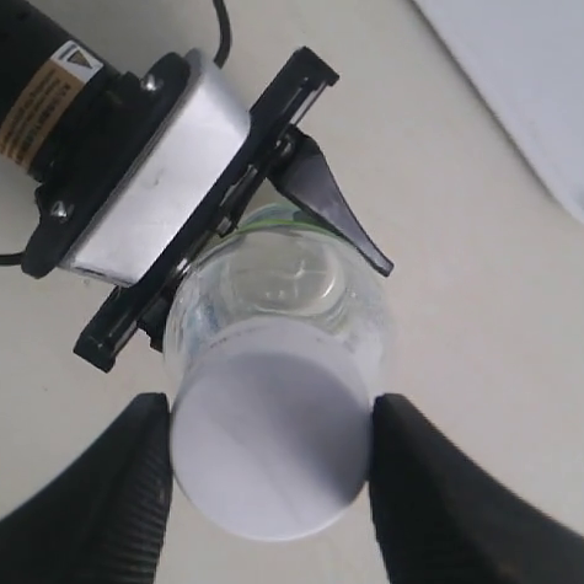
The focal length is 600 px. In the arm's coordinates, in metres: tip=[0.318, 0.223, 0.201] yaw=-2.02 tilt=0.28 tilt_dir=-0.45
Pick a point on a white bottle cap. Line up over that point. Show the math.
White bottle cap: pixel (269, 445)
Where the gripper would land: (261, 297)
Error right in the picture ≈ -0.002 m
Error up in the picture ≈ 0.006 m (measured in the arm's xy plane; from this camera angle, the point appears below the landing spot)
Picture right, in the arm's axes = (cos(yaw), sin(yaw)) = (cos(-2.02), sin(-2.02)) = (-0.434, -0.901)
Picture up, in the arm's axes = (-sin(yaw), cos(yaw)) = (0.901, -0.434)
Move = error right × picture right + error up × picture up = -0.002 × (-0.434, -0.901) + 0.006 × (0.901, -0.434) = (0.006, -0.001) m
Goal = tip + move = (0.318, 0.223) + (0.006, -0.001) = (0.324, 0.222) m
Distance to move = √(0.006² + (-0.001)²) = 0.006 m
Lined up already (within 0.02 m)? 0.006 < 0.02, so yes
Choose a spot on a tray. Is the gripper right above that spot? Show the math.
Tray: pixel (574, 86)
Where the gripper would land: (261, 297)
Error right in the picture ≈ 0.180 m
Error up in the picture ≈ 0.124 m
Picture right, in the arm's axes = (cos(yaw), sin(yaw)) = (cos(-2.02), sin(-2.02)) = (-0.434, -0.901)
Picture up, in the arm's axes = (-sin(yaw), cos(yaw)) = (0.901, -0.434)
Move = error right × picture right + error up × picture up = 0.180 × (-0.434, -0.901) + 0.124 × (0.901, -0.434) = (0.034, -0.216) m
Goal = tip + move = (0.318, 0.223) + (0.034, -0.216) = (0.352, 0.007) m
Distance to move = √(0.034² + (-0.216)²) = 0.219 m
Lined up (within 0.02 m)? 0.219 ≥ 0.02, so no
